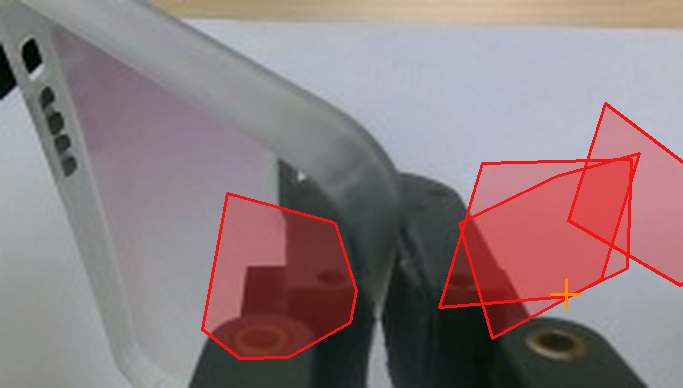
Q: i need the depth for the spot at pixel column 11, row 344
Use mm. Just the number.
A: 351
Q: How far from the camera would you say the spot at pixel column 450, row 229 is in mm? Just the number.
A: 93
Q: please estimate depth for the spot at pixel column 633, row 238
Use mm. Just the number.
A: 284
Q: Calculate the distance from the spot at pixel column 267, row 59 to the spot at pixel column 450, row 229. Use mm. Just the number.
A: 395
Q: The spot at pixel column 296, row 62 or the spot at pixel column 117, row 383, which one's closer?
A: spot at pixel column 117, row 383
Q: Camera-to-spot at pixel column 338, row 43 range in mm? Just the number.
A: 457
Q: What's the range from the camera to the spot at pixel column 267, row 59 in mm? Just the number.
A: 470
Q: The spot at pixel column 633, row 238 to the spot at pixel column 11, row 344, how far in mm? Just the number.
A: 301
